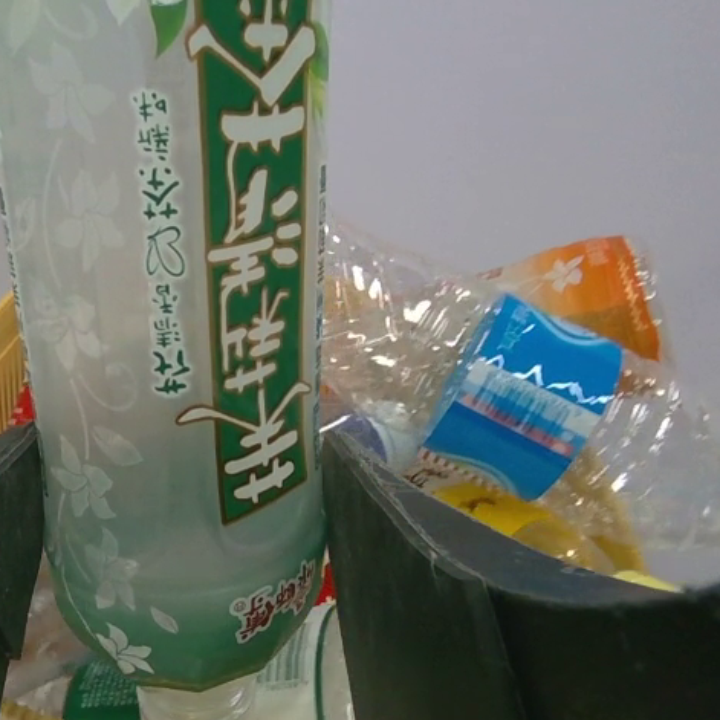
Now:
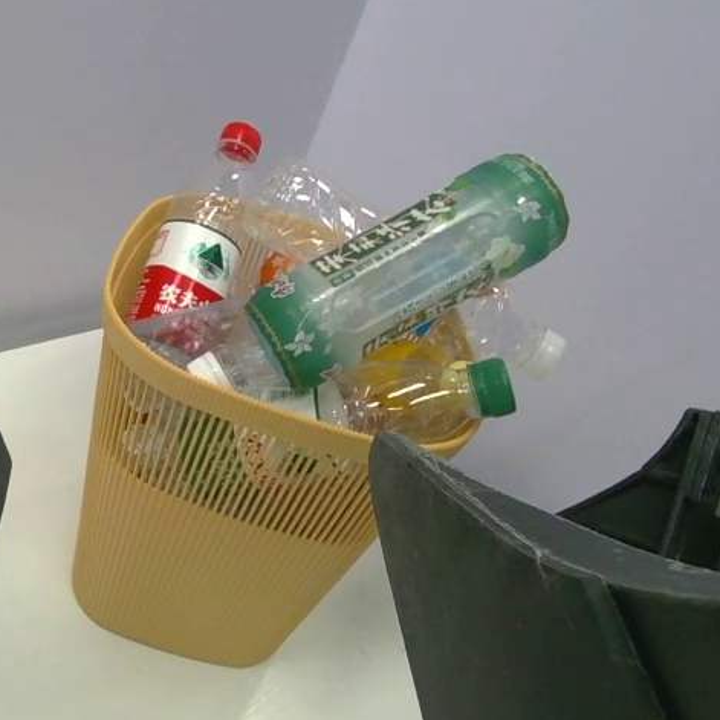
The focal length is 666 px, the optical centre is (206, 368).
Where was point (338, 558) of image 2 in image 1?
out of view
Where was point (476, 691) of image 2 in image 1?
on the gripper
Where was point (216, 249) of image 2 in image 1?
hidden
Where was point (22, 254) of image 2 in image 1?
out of view
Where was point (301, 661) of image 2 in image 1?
out of view
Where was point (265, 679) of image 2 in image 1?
out of view
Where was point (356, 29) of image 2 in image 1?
out of view
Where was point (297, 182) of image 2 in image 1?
hidden
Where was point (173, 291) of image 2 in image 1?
hidden
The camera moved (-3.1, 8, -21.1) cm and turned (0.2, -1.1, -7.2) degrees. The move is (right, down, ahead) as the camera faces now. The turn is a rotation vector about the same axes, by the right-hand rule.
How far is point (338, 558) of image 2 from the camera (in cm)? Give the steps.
Same point in image 1: out of view, so can't triangulate
Depth by eye: about 44.3 cm
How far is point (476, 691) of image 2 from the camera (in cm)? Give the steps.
Same point in image 1: it moves with the camera, so can't triangulate
Depth by eye: about 8.9 cm
